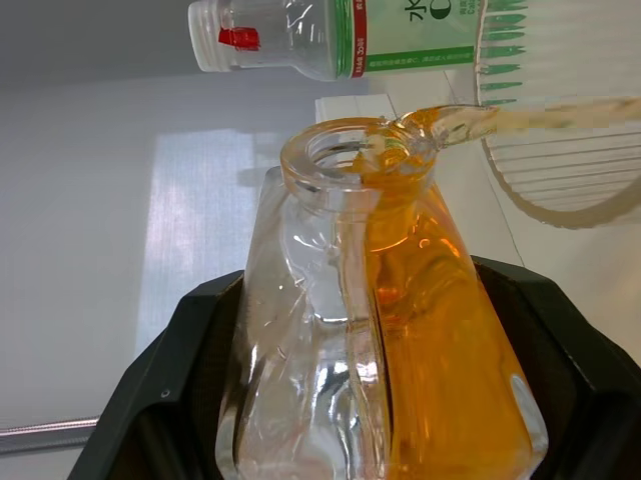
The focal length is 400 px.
<question>Check whether the distance from the camera to the surface at (542,329) exceeds 30 millimeters.
[A] Yes
[B] No</question>
<answer>A</answer>
<question>Check whether the distance from the camera to the surface at (326,113) exceeds 300 millimeters.
[A] Yes
[B] No</question>
<answer>A</answer>
<question>Check whether the distance from the camera to the surface at (215,64) exceeds 200 millimeters.
[A] Yes
[B] No</question>
<answer>A</answer>
<question>Check whether the distance from the camera to the surface at (369,45) exceeds 100 millimeters.
[A] No
[B] Yes</question>
<answer>B</answer>
<question>Check whether the distance from the camera to the surface at (479,434) exceeds 40 millimeters.
[A] Yes
[B] No</question>
<answer>A</answer>
